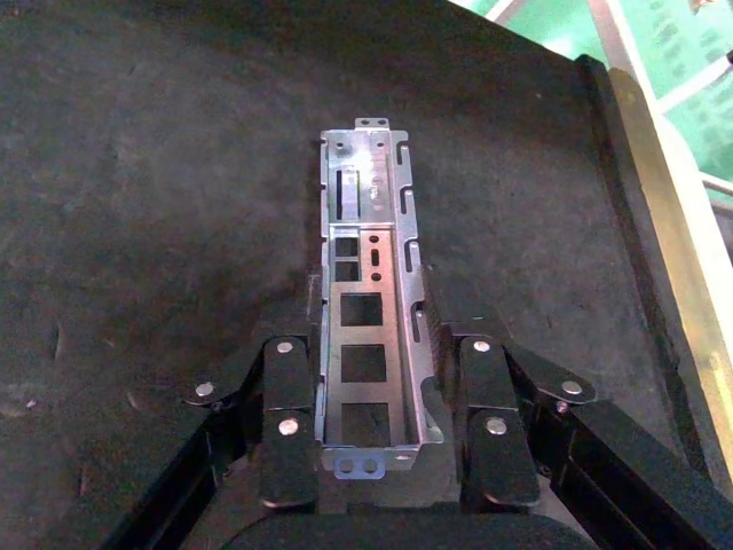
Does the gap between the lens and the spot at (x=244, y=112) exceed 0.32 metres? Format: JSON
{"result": false}
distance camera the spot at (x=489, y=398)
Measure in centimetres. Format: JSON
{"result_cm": 10.4}
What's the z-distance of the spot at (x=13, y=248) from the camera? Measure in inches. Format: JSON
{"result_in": 5.4}
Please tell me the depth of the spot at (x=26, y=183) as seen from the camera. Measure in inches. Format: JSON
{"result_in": 5.6}
